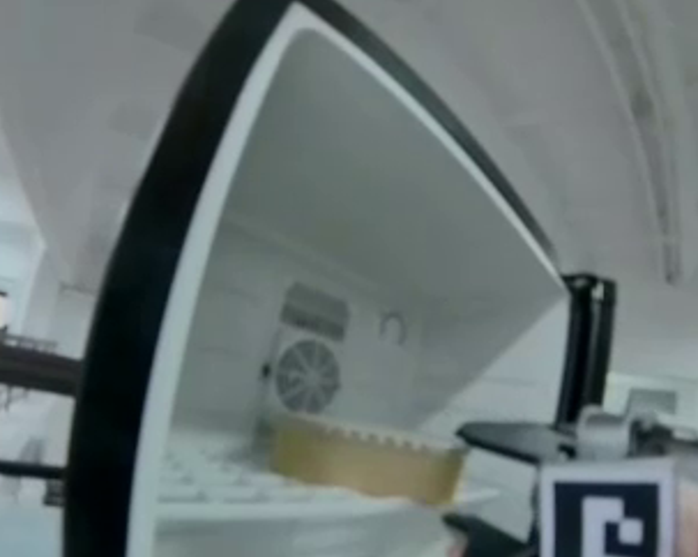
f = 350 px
How far from the camera would you say point column 411, row 307 is? Answer in a sentence.
=> From the lens, point column 411, row 307 is about 44.2 centimetres away.
How far does point column 489, row 81 lie from the point of view of this shot? Answer in a sentence.
=> Along the camera's viewing axis, point column 489, row 81 is 238.5 centimetres out.
Less than 65 centimetres between the lens and point column 259, row 525?
=> Yes
What is the distance between point column 489, row 81 and point column 411, row 307, measured point to point? Answer in a sentence.
=> A straight line from point column 489, row 81 to point column 411, row 307 would be 259.3 centimetres long.
Work out how far point column 586, row 201 is from the camera's viewpoint. Answer in a sentence.
=> The distance from the camera to point column 586, row 201 is 306.6 centimetres.
I want to know how far point column 374, row 252 is from the camera. Answer in a sentence.
=> From where the picture was taken, point column 374, row 252 is about 33.1 centimetres away.
Point column 401, row 130 is how far from the camera? Answer in a sentence.
=> Measured from the camera, point column 401, row 130 is 19.9 centimetres away.
